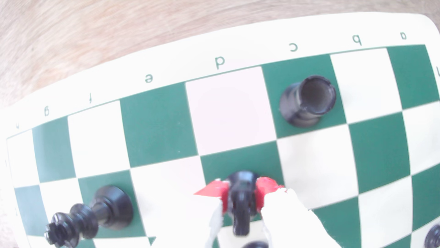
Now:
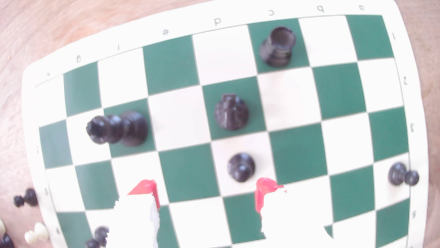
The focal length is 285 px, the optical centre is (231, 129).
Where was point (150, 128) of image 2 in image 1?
[136, 208]
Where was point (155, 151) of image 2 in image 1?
[144, 236]
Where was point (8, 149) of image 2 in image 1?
out of view
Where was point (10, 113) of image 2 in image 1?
out of view
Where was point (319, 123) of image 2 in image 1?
[356, 198]
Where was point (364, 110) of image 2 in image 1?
[408, 174]
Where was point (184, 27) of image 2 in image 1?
[174, 72]
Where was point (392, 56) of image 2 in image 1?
[438, 98]
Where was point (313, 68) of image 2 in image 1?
[349, 125]
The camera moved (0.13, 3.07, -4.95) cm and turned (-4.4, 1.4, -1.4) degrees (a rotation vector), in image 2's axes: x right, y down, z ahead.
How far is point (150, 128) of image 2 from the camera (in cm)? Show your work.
Same point in image 1: (136, 208)
Lens distortion: too large to triangulate
Depth by eye ≈ 18.6 cm
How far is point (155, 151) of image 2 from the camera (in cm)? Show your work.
Same point in image 1: (144, 236)
Lens distortion: too large to triangulate
Depth by eye ≈ 18.6 cm
